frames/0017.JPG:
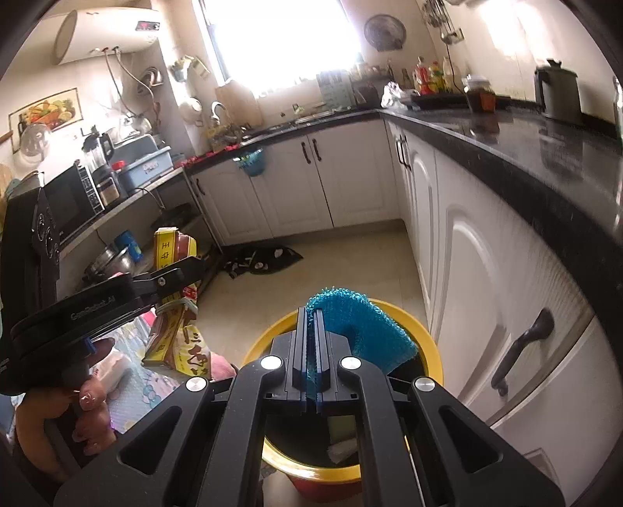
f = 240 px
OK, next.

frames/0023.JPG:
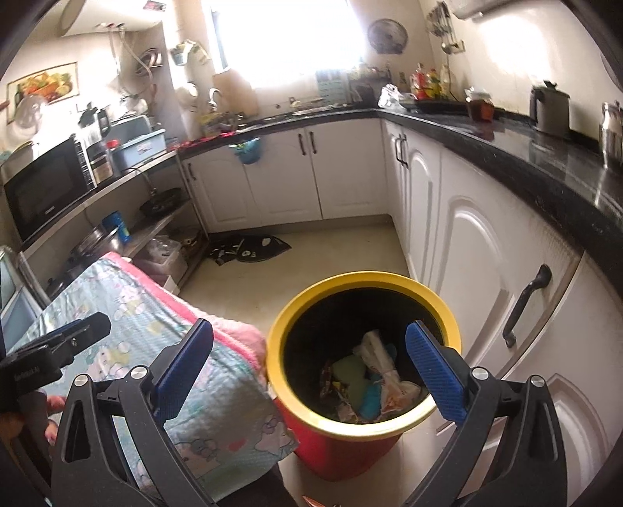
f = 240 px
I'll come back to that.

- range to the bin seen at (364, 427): 0.7 feet.
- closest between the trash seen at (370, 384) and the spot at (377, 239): The trash seen at (370, 384).
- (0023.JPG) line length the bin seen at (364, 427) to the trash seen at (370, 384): 0.8 feet.
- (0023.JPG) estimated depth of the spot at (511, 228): 0.7 feet.
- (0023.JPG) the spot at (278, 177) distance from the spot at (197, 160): 1.8 feet.
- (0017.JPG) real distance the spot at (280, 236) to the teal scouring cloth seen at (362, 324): 4.8 feet.
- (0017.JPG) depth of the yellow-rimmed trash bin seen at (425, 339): 0.9 feet.
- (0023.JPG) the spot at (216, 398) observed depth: 0.7 feet.
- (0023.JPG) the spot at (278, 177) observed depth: 4.4 feet.
